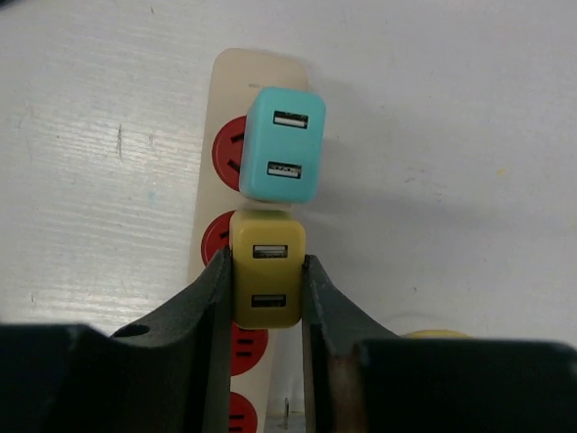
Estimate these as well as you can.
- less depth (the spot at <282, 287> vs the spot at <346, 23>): The spot at <282, 287>
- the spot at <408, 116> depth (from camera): 20.8 centimetres
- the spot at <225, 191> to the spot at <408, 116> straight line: 10.8 centimetres
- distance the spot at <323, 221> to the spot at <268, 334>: 6.5 centimetres
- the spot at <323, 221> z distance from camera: 20.8 centimetres
